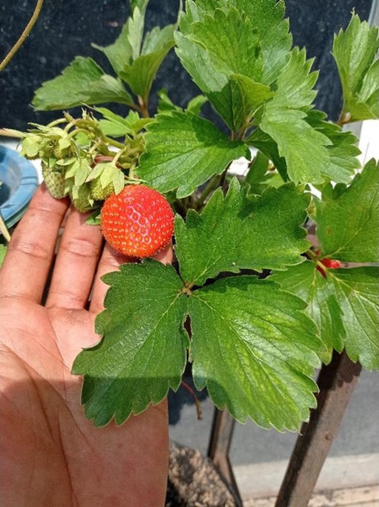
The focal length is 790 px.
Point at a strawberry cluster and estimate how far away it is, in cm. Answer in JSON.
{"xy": [101, 182], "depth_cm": 30.9}
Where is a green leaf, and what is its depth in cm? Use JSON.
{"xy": [135, 343], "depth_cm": 30.4}
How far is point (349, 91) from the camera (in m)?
0.338
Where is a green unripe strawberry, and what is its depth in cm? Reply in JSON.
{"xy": [53, 182], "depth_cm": 32.3}
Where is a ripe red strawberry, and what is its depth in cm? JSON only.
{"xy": [137, 221], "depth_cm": 30.8}
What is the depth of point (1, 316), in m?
0.337
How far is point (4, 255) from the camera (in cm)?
35.9
